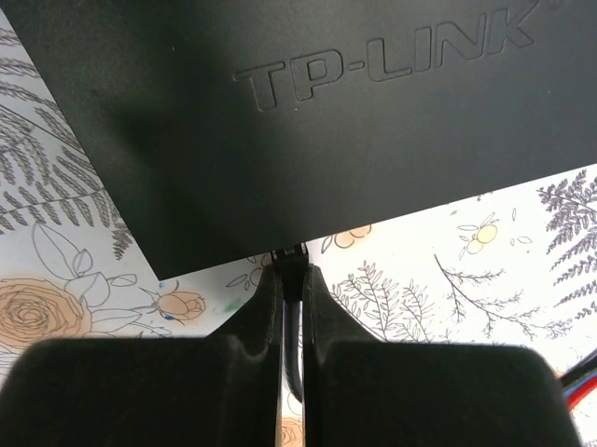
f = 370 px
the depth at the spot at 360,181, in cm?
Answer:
10.8 cm
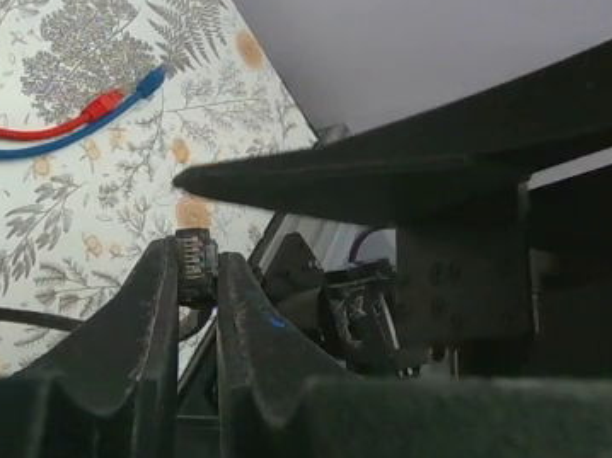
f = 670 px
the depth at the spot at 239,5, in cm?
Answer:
68.1 cm
